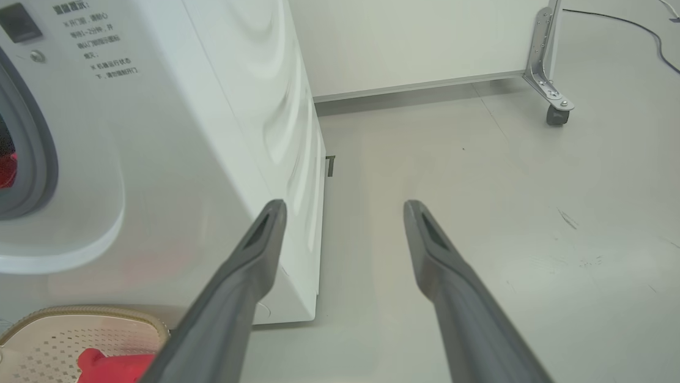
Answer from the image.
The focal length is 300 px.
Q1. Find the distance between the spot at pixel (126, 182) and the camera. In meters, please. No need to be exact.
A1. 0.22

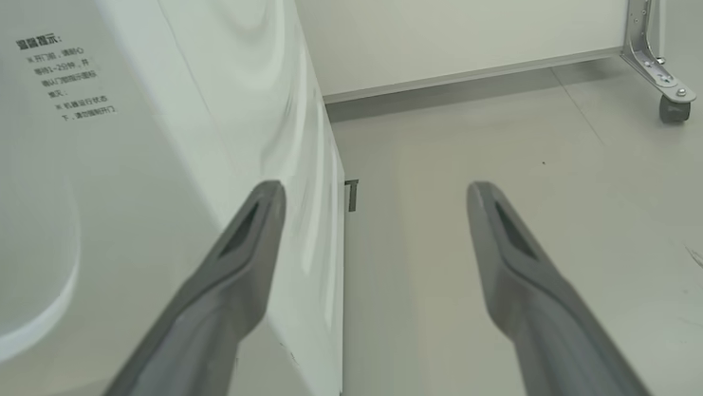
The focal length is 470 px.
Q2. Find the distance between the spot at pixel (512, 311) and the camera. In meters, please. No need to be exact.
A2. 0.08

